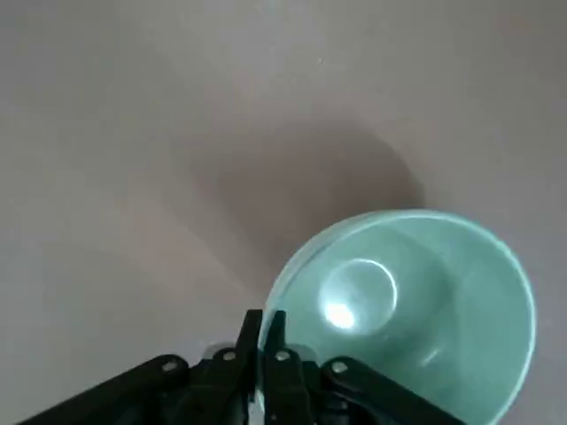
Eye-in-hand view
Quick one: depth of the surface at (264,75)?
0.181 metres

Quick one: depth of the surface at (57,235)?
0.214 metres

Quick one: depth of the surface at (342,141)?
0.186 metres

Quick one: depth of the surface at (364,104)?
0.181 metres

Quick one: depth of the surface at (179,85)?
0.185 metres

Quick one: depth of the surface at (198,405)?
0.079 metres

